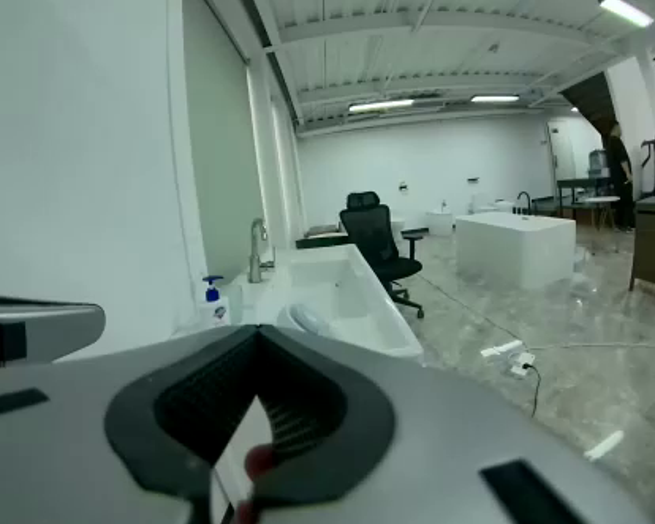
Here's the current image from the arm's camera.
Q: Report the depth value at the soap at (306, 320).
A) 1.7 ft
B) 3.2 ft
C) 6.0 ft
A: A
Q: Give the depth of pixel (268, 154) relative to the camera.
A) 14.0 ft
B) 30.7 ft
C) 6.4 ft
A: C
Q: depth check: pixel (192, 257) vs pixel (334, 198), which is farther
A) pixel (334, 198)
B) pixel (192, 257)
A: A
